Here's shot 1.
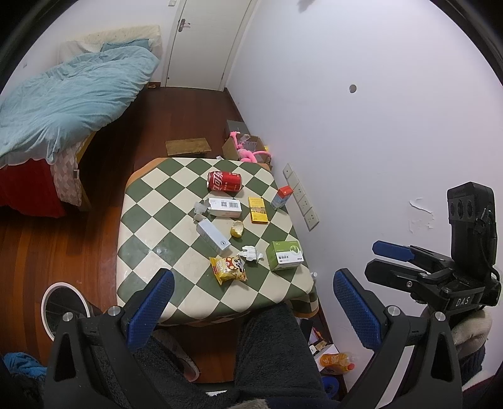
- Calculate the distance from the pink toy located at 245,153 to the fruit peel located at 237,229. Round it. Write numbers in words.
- thirty-two inches
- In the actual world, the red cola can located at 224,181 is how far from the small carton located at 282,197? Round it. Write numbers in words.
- eight inches
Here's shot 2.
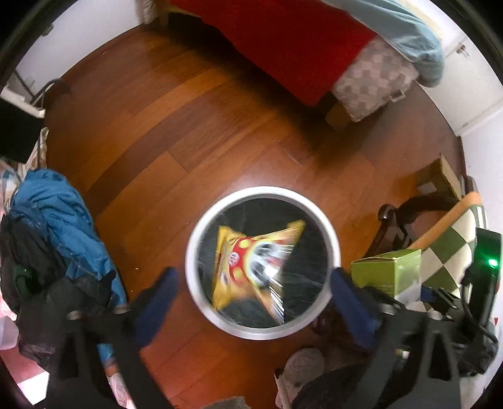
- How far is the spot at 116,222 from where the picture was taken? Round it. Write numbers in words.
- twenty inches
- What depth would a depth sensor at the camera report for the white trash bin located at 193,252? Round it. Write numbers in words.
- eleven inches
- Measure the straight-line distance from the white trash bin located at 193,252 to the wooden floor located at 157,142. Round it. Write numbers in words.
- twenty inches
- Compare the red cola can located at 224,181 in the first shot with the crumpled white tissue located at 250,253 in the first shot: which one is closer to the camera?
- the crumpled white tissue
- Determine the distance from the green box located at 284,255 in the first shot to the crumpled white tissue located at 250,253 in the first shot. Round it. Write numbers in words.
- four inches
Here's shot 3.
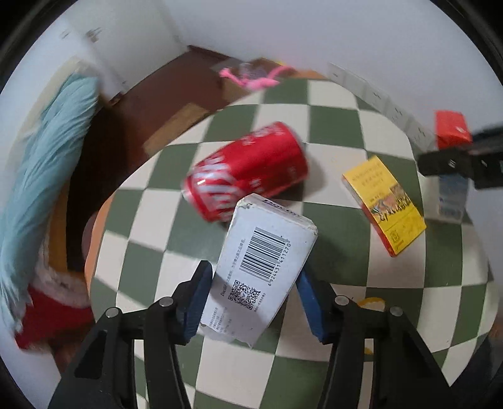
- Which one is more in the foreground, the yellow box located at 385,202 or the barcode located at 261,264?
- the barcode
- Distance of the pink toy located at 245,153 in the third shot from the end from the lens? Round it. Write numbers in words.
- fifty inches
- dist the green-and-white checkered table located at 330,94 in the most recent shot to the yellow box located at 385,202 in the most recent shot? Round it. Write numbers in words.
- eight inches
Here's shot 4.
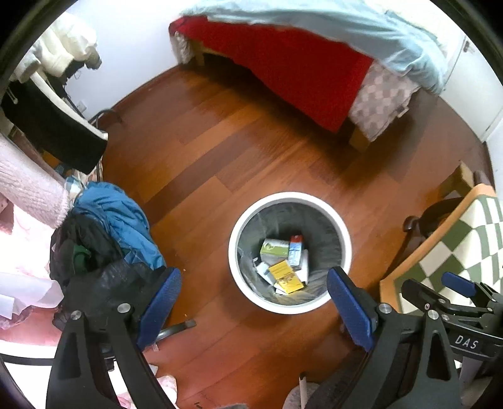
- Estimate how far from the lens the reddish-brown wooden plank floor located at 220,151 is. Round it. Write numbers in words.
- thirty-two inches
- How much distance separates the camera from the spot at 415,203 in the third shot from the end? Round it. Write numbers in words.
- twenty-one inches
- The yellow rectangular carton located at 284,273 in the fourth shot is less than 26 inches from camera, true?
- yes
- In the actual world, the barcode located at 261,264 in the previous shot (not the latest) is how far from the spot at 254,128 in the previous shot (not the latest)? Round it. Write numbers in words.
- nine inches
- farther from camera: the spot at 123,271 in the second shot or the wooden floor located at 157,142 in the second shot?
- the wooden floor located at 157,142 in the second shot
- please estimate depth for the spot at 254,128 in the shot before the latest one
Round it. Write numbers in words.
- eleven inches
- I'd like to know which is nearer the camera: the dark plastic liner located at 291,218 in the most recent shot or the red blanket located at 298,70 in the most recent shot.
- the dark plastic liner
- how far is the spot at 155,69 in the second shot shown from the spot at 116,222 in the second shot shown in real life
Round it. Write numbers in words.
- twenty-nine inches
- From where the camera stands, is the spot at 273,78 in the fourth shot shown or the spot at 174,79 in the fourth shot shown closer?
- the spot at 273,78 in the fourth shot shown
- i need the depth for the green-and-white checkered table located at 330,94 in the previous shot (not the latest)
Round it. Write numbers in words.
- eleven inches
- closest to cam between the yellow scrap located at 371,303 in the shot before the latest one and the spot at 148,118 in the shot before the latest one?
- the yellow scrap located at 371,303 in the shot before the latest one
